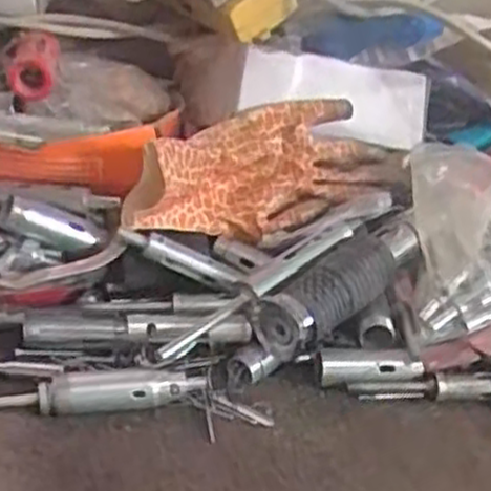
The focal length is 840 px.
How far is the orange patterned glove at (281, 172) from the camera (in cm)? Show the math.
Edge pixels: (122, 227), (376, 146)
Physical size across the view ≈ 19.2 cm
Size in the image = sqrt((376 - 122)^2 + (227 - 146)^2) = 267 px
Distance = focal length * physical size / size in the image = 840 * 19.2 / 267 = 60.4 cm
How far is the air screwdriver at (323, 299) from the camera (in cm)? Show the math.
Edge pixels: (226, 367), (417, 232)
Physical size across the view ≈ 15.7 cm
Size in the image = sqrt((417 - 226)^2 + (367 - 232)^2) = 234 px
Distance = focal length * physical size / size in the image = 840 * 15.7 / 234 = 56.4 cm
